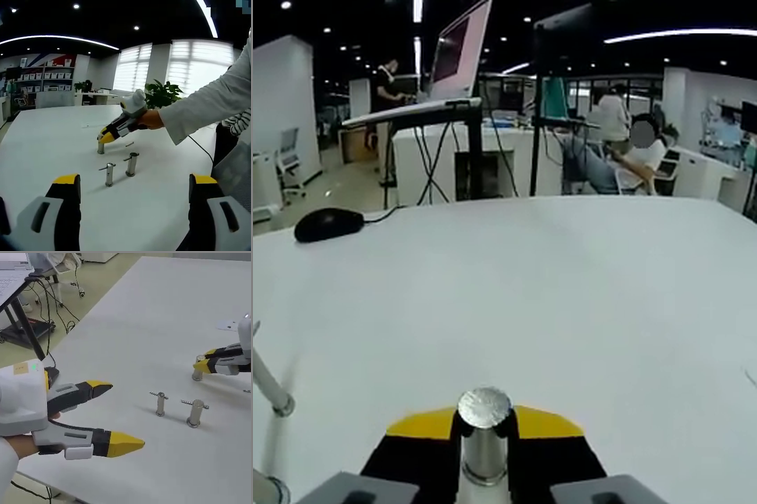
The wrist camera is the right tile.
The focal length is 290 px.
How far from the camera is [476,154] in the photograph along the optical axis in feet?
2.472

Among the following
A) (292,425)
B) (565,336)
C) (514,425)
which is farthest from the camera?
(565,336)

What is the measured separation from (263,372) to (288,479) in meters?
0.068

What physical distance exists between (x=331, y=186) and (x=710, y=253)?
408.3cm

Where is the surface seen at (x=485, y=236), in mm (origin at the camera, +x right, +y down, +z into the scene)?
(-25, -20, 379)

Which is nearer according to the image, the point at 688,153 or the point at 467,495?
the point at 467,495

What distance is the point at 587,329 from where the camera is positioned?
0.760 ft

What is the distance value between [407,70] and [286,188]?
3.125 meters

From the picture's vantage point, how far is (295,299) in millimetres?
242

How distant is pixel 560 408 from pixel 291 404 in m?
0.180

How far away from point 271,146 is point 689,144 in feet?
20.216

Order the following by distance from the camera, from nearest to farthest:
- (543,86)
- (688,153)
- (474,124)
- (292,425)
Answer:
(292,425) → (474,124) → (543,86) → (688,153)

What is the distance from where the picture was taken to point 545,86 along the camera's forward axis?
1474 millimetres

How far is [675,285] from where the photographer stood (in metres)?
0.299

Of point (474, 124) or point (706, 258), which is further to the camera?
point (474, 124)

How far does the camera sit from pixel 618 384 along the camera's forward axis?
18.1 cm

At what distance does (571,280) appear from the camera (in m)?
0.295

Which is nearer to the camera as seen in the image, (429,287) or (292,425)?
(292,425)

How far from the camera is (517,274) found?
0.993ft

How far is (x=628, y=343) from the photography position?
0.714 ft

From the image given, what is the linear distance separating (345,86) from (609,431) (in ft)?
19.148

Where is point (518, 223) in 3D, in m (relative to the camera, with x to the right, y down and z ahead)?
(0.020, -0.040, 0.422)

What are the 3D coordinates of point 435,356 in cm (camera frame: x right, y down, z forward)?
(-5.0, 7.5, 19.8)
